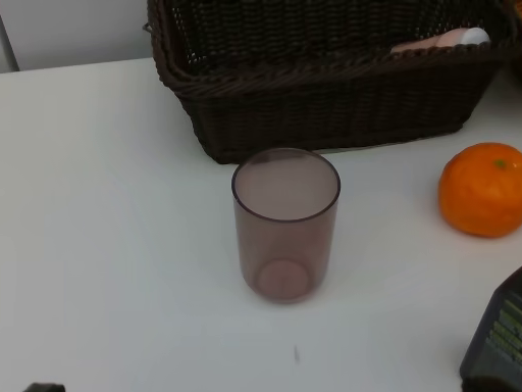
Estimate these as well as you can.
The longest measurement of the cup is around 4 in.
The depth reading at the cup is 15 in.
